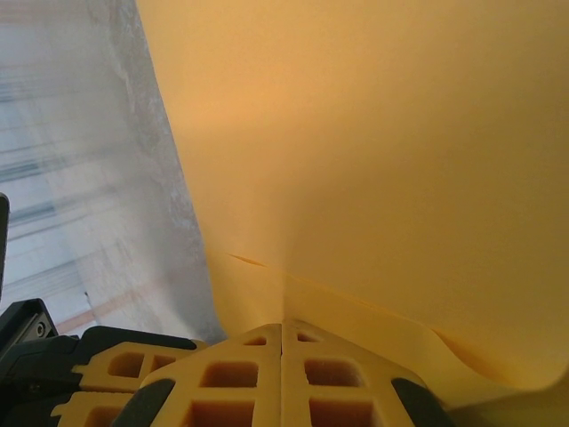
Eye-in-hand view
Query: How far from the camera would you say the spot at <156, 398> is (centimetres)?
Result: Roughly 5.8 centimetres.
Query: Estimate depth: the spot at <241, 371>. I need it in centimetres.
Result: About 7.3 centimetres from the camera.
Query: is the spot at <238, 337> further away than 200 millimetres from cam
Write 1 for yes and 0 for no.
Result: 0
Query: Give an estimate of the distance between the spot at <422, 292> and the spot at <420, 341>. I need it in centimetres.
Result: I'd say 1.0 centimetres.
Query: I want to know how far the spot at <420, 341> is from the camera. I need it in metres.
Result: Estimated at 0.060 metres.
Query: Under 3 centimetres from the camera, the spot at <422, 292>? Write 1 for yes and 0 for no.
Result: 0
